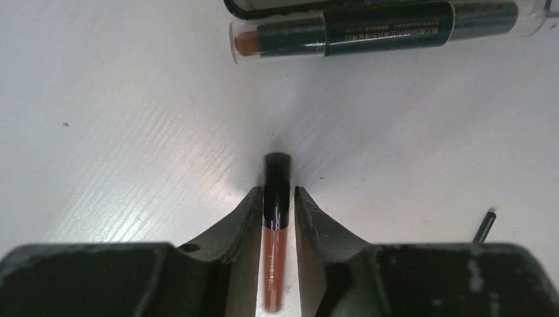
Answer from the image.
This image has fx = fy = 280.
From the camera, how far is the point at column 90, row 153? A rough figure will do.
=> 14 centimetres
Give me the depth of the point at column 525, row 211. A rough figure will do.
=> 16 centimetres
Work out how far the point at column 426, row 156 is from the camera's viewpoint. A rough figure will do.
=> 15 centimetres
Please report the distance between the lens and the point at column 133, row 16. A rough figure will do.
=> 12 centimetres
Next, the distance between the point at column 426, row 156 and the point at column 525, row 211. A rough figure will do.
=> 8 centimetres
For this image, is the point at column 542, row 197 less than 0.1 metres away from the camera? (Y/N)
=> N
